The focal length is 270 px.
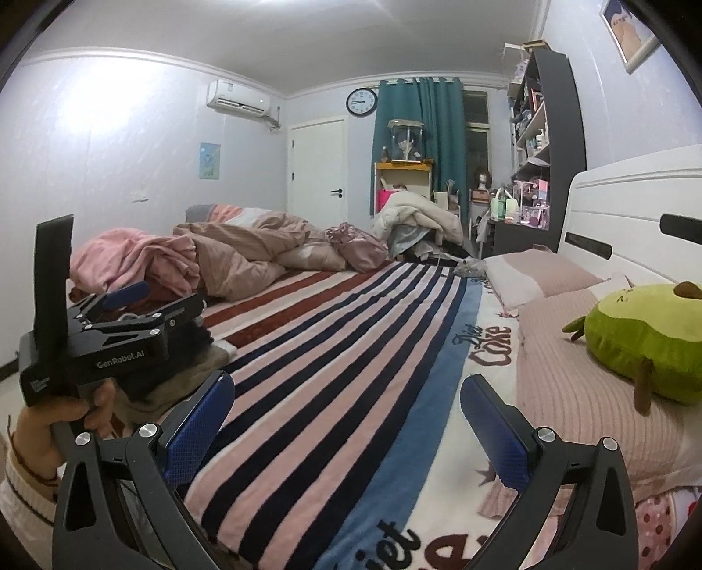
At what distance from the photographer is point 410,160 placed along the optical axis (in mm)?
2648

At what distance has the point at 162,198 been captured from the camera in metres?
2.008

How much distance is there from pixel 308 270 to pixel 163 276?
0.881 metres

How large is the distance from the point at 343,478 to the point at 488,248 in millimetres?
1679

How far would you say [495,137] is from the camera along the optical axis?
2.345 metres

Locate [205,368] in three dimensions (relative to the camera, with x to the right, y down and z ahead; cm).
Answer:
(-26.8, 13.6, 45.5)

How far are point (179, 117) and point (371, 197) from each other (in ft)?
8.018

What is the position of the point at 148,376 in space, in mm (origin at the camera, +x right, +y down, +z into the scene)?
(-316, 127, 333)

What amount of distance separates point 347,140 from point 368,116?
0.422 metres

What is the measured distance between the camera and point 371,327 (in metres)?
0.735

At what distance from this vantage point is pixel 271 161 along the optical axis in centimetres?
327.4

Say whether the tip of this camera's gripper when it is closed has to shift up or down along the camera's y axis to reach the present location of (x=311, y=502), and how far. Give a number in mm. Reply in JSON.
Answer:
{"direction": "down", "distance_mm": 202}

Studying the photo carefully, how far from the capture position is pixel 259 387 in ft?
1.526

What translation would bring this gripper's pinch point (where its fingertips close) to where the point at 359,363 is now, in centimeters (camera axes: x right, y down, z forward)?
(2.9, 10.3, 43.5)

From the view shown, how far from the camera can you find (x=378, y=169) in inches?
111.16

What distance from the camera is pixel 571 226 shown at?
3.253 feet

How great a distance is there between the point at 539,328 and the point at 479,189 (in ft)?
8.800

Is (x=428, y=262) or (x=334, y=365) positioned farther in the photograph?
(x=428, y=262)

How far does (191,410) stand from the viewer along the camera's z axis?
8.1 centimetres

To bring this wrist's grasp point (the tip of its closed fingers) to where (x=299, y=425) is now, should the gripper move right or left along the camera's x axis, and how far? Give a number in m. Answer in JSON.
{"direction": "left", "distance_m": 0.072}

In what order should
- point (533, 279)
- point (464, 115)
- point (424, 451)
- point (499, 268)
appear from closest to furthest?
1. point (424, 451)
2. point (533, 279)
3. point (499, 268)
4. point (464, 115)

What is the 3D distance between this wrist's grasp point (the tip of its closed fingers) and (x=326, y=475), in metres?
0.246

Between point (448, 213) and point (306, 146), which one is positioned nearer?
point (448, 213)

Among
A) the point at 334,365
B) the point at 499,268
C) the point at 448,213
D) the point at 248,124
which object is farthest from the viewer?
the point at 248,124

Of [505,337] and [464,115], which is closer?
[505,337]

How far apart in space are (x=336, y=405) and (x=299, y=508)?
8.11 inches

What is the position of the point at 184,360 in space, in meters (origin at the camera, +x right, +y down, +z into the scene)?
(-0.294, 0.114, 0.422)
